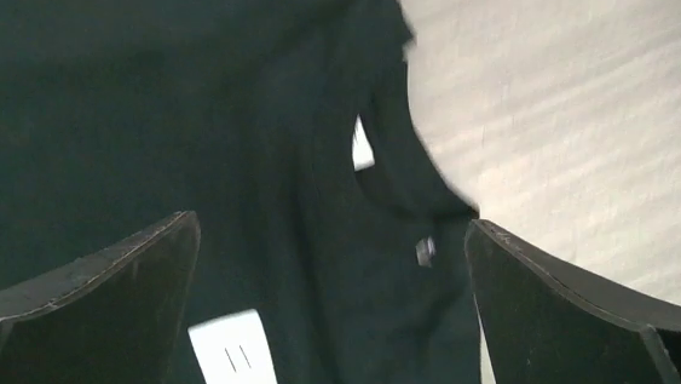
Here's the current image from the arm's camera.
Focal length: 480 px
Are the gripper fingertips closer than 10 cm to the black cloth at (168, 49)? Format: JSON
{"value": false}

